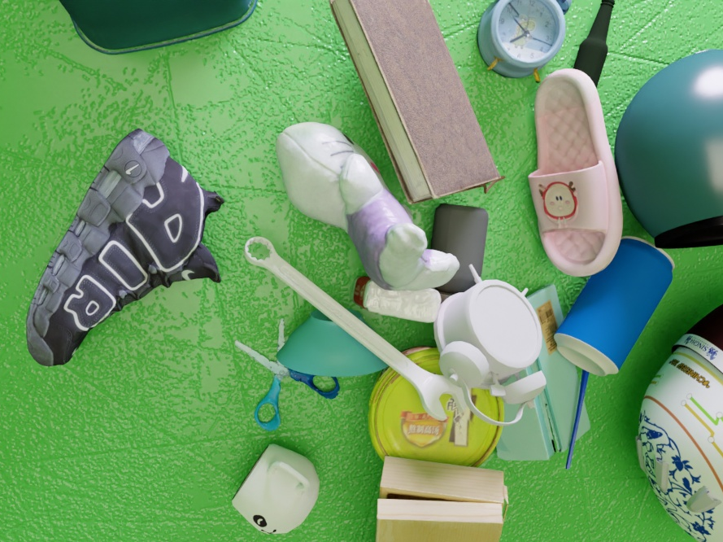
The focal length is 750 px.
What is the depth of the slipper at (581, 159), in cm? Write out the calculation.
Edges: (552, 72), (594, 274)
True size across the view ~ 22.2 cm
Size in pixels = sqrt((594 - 552)**2 + (274 - 72)**2) = 206 px
Distance = focal length * true size / size in pixels = 750 * 22.2 / 206 = 80.8 cm
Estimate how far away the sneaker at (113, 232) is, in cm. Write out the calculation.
Edges: (164, 143), (43, 365)
True size across the view ~ 25.7 cm
Size in pixels = sqrt((164 - 43)**2 + (365 - 143)**2) = 253 px
Distance = focal length * true size / size in pixels = 750 * 25.7 / 253 = 76.2 cm
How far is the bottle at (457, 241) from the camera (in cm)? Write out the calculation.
Edges: (459, 205), (448, 295)
True size across the view ~ 10.0 cm
Size in pixels = sqrt((459 - 448)**2 + (295 - 205)**2) = 91 px
Distance = focal length * true size / size in pixels = 750 * 10.0 / 91 = 82.4 cm
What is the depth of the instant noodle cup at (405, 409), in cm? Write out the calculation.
Edges: (369, 406), (504, 406)
True size across the view ~ 14.8 cm
Size in pixels = 504 - 369 = 135 px
Distance = focal length * true size / size in pixels = 750 * 14.8 / 135 = 82.2 cm
